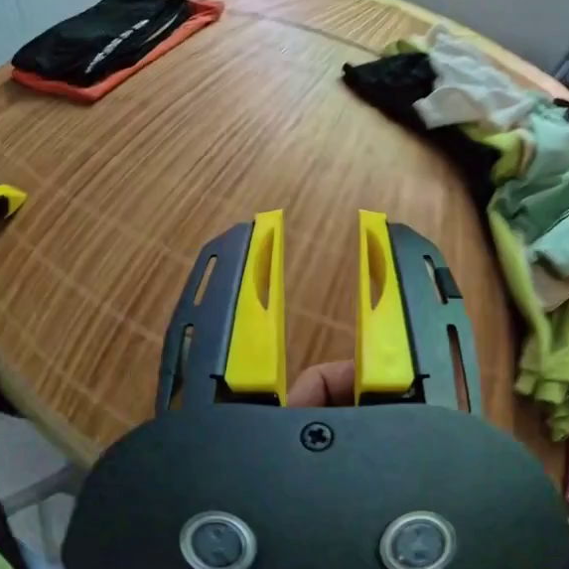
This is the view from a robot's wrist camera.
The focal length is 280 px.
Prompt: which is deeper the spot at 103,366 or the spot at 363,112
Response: The spot at 363,112.

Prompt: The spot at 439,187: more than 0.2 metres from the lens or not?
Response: Yes.

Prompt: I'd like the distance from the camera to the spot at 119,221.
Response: About 0.263 metres.

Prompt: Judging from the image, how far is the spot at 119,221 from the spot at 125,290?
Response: About 0.076 metres.

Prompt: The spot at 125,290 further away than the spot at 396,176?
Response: No.

